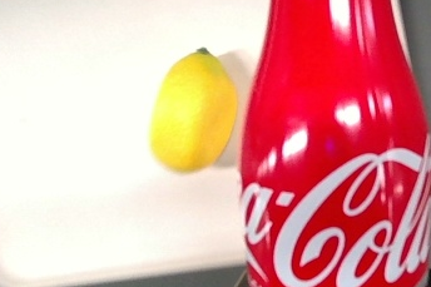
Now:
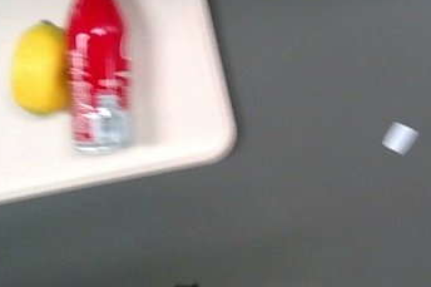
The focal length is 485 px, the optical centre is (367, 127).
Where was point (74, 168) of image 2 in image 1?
[222, 239]
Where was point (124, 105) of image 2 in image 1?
hidden
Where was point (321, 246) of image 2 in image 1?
out of view
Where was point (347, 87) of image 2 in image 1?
out of view
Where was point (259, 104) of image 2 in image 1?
out of view
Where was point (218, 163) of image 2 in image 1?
hidden
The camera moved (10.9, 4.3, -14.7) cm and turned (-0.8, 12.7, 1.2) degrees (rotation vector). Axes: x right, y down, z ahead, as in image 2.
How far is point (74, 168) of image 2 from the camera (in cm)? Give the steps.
Match in image 1: (222, 239)
Lens distortion: small
Without the rotation = (222, 239) rotated by (0.8, -12.7, -1.2) degrees = (98, 247)
Parallax in y = 247 - 168 = 79 px
Pixels from centre = 247 - 127 = 120 px
Depth = (focal length * move down - pixels from centre * move ahead) / parallax = (485 * 4.3 - 120 * (-14.7)) / 79 = (2085.5 - (-1764)) / 79 = 3849.5 / 79 = 48.7 cm
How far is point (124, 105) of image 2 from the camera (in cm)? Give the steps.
Match in image 1: hidden, so can't triangulate
Estimated depth ~ 46.3 cm
